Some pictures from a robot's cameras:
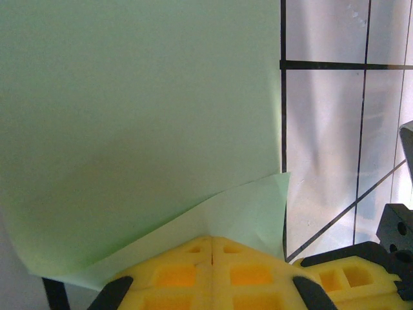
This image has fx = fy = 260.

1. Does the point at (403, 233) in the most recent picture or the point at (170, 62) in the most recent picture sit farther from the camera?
Farther: the point at (403, 233) in the most recent picture
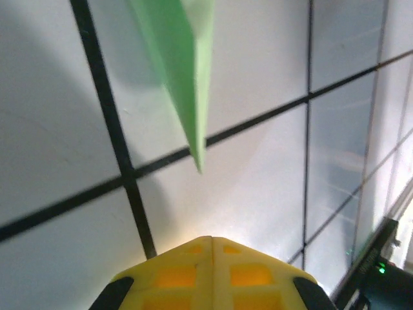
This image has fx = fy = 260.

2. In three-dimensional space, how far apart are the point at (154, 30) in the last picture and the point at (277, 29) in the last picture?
Roughly 59 millimeters in a straight line.
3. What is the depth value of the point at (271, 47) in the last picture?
I'd estimate 102 millimeters.
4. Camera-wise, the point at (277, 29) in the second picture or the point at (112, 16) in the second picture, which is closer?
The point at (112, 16) in the second picture is nearer the lens.
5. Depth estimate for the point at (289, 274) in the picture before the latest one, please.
Looks like 65 millimeters.
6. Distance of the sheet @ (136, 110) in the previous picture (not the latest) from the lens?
70 millimeters from the camera.
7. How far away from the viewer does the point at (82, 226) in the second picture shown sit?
Looks like 67 millimeters.
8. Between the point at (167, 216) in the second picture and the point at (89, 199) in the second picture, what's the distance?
Just about 27 millimeters.
